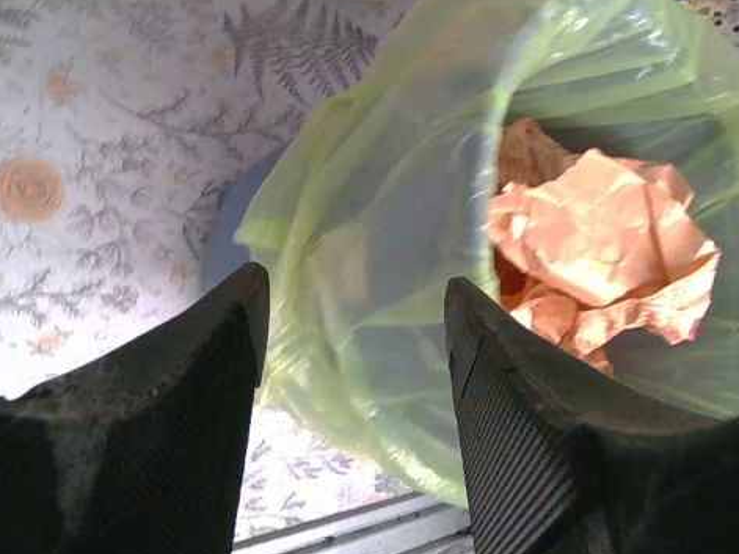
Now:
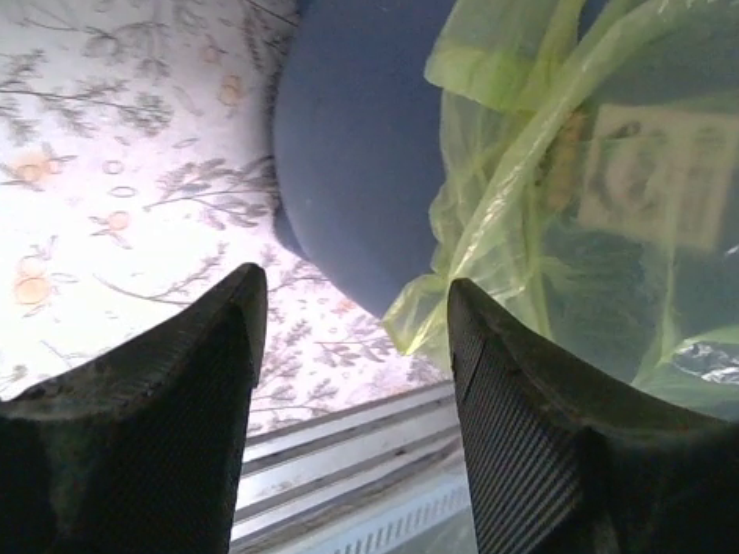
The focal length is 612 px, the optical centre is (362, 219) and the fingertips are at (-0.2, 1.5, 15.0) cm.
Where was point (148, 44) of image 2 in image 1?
[117, 254]
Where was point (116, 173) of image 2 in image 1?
[103, 339]
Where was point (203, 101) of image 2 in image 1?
[159, 284]
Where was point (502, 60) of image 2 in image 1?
[277, 223]
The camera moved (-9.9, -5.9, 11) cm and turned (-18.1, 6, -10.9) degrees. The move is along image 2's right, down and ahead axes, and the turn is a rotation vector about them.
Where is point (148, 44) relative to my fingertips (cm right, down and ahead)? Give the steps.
In image 1: (117, 254)
Lens distortion: small
Corrected for the turn = (117, 254) rotated by (18.1, -6, 10.9) degrees = (42, -5)
Parallax in x = 42 - 148 = -106 px
Pixels from centre = 42 - 362 = -320 px
Depth = (focal length * move right - pixels from centre * move ahead) / parallax = (612 * (-9.9) - (-320) * 11) / (-106) = (-6058.8 - (-3520)) / (-106) = -2538.8 / (-106) = 24.0 cm
Right of the camera = (x - centre x) * depth / focal length = (148 - 362) * 24.0 / 612 = -8.4 cm
Down from the camera = (y - centre y) * depth / focal length = (44 - 219) * 24.0 / 612 = -6.9 cm
From the fingertips = (right, down, depth) - fingertips = (-8.4, -6.9, 24.0) - (-0.2, 1.5, 15.0) = (-8.2, -8.4, 9.0) cm
Between the fingers? no
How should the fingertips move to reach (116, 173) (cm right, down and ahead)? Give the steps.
In image 1: (103, 339)
Lens distortion: small
Corrected for the turn = (103, 339) rotated by (18.1, -6, 10.9) degrees = (23, 86)
Parallax in x = 23 - 116 = -93 px
Pixels from centre = 23 - 362 = -339 px
Depth = (focal length * move right - pixels from centre * move ahead) / parallax = (612 * (-9.9) - (-339) * 11) / (-93) = (-6058.8 - (-3729)) / (-93) = -2329.8 / (-93) = 25.1 cm
Right of the camera = (x - centre x) * depth / focal length = (116 - 362) * 25.1 / 612 = -10.1 cm
Down from the camera = (y - centre y) * depth / focal length = (173 - 219) * 25.1 / 612 = -1.9 cm
From the fingertips = (right, down, depth) - fingertips = (-10.1, -1.9, 25.1) - (-0.2, 1.5, 15.0) = (-9.9, -3.4, 10.1) cm
Between the fingers? no
